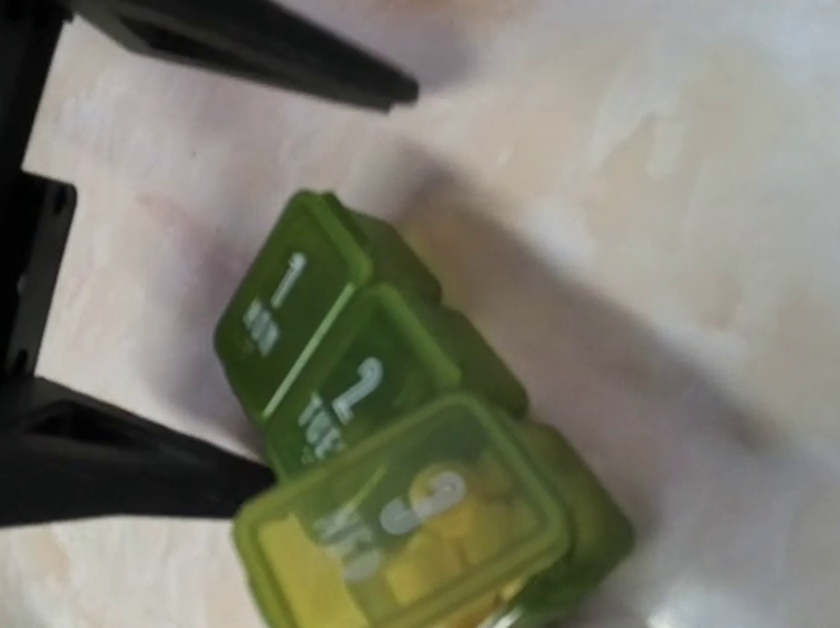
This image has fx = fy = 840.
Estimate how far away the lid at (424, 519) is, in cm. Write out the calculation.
True size ~ 4.0 cm
Edge pixels: (261, 609), (530, 462)
Size in the image = sqrt((530 - 261)**2 + (609 - 462)**2) = 307 px
Distance from the camera = focal length * true size / size in the image = 840 * 4.0 / 307 = 10.9 cm
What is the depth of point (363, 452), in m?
0.12
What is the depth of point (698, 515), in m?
0.12
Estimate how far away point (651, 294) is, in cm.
12.8
